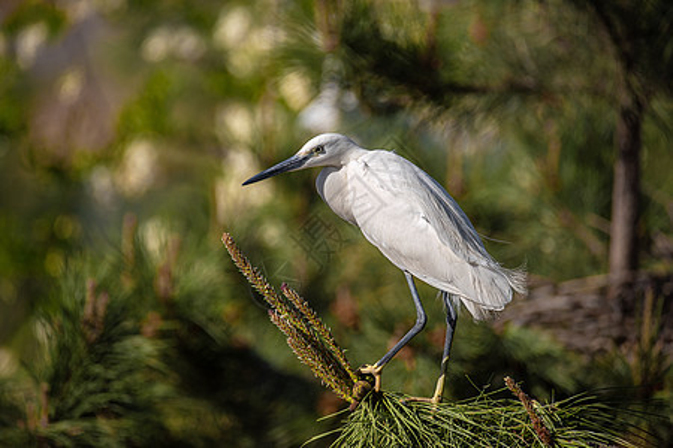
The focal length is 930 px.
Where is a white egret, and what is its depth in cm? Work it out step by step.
Position in the image: (409, 232)
Edge pixels: (316, 139), (489, 315)
Apparent span = √((489 - 316)² + (315 - 139)²) = 247 px
Actual span ≈ 32.1 cm
Distance = focal length · actual span / apparent span = 930 · 32.1 / 247 = 120.9 cm
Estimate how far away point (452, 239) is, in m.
1.20
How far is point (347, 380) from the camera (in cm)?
121.4
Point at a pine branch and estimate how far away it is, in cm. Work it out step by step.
Position in the image: (302, 330)
Edge pixels: (223, 235), (358, 399)
Apparent span = √((358 - 223)² + (399 - 235)²) = 212 px
Actual span ≈ 26.8 cm
Distance = focal length · actual span / apparent span = 930 · 26.8 / 212 = 117.6 cm
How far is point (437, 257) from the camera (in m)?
1.19
